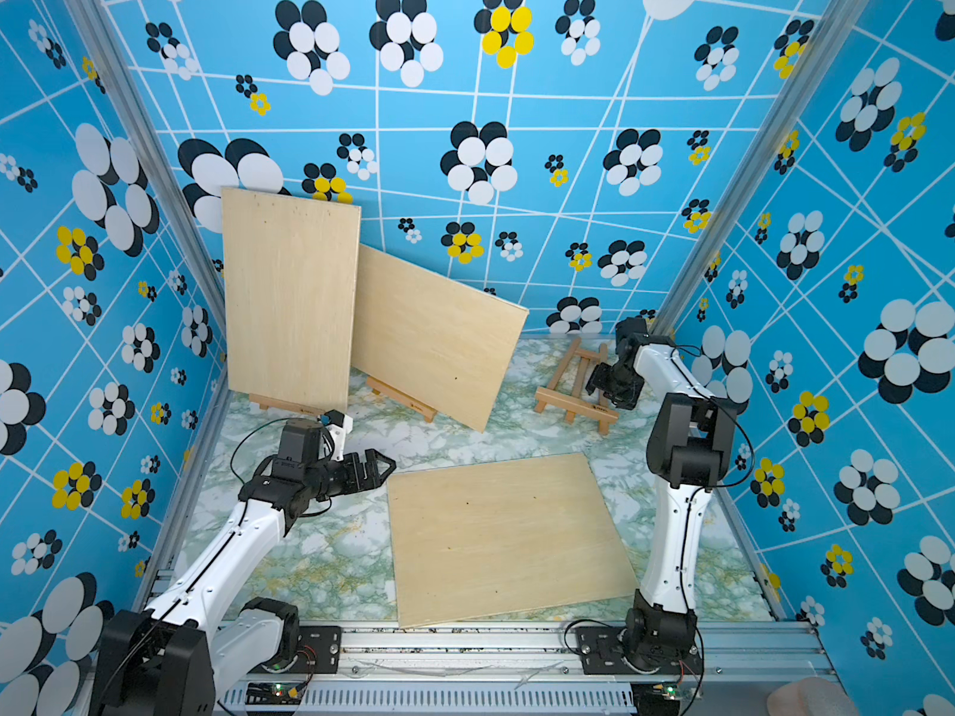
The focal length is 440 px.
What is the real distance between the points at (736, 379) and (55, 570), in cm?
131.4
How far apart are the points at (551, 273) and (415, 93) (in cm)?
53.0
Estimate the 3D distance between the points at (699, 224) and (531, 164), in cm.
42.3
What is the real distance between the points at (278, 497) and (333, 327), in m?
0.43
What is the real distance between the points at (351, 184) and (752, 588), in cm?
111.8
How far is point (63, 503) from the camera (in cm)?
68.4
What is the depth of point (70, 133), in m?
0.69
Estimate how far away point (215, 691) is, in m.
0.45
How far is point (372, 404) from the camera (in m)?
1.08
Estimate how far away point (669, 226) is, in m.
1.01
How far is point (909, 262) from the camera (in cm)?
61.9
